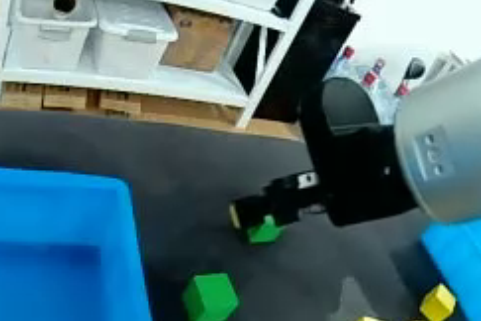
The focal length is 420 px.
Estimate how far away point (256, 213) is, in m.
0.358
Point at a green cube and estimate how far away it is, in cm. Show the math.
Position in the image: (210, 300)
Opposite edges: (184, 306), (234, 291)
Span in the image = sqrt((234 - 184)**2 + (306 - 291)**2) = 52 px
Actual span ~ 4.0 cm
Distance = focal length * actual span / span in the image = 420 * 4.0 / 52 = 32.3 cm
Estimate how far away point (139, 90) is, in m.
1.609
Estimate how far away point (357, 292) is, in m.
0.422
